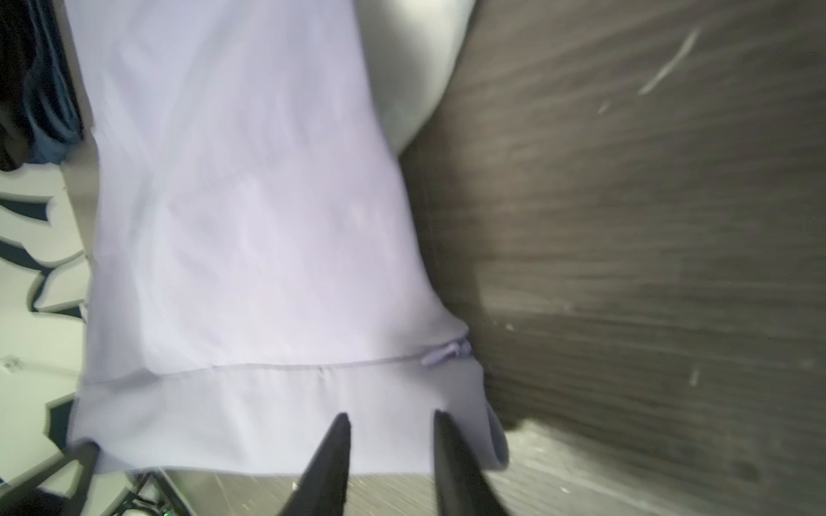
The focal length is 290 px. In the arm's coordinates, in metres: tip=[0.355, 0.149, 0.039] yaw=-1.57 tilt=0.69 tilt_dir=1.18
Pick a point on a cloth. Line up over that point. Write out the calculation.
Cloth: at (271, 317)
Going straight down, the gripper lands at: (423, 401)
Error right in the image ~ -0.070 m
Error up in the image ~ 0.018 m
Image right, in the arm's axes = (cos(yaw), sin(yaw)) = (cos(-1.57), sin(-1.57)) = (0.001, -1.000)
Image up, in the arm's axes = (-sin(yaw), cos(yaw)) = (1.000, 0.001)
Move = error right * image right + error up * image up = -0.070 * (0.001, -1.000) + 0.018 * (1.000, 0.001) = (0.018, 0.070) m
Goal = tip + move = (0.355, 0.149) + (0.018, 0.070) = (0.373, 0.219) m
Distance to move = sqrt(0.018**2 + 0.070**2) = 0.072 m
Lined up before moving (within 0.02 m)? 0.072 >= 0.02, so no
